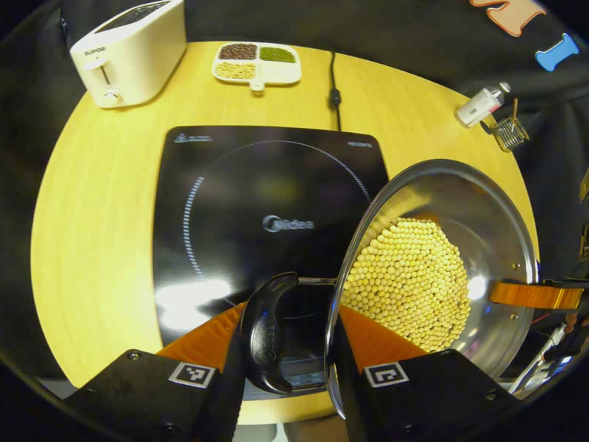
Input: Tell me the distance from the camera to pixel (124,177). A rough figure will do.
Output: Approximately 238 millimetres.
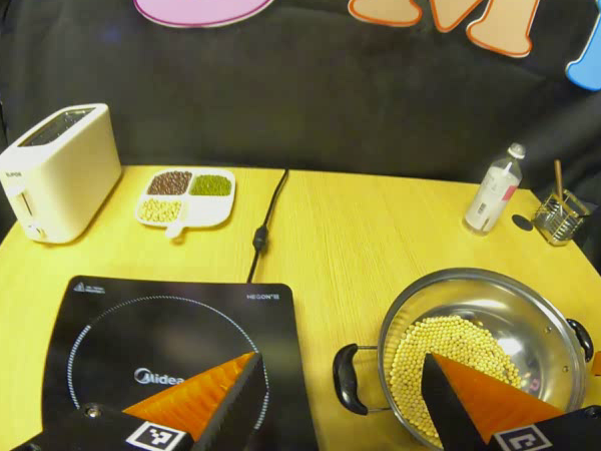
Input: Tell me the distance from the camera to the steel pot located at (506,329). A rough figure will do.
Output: Approximately 305 millimetres.
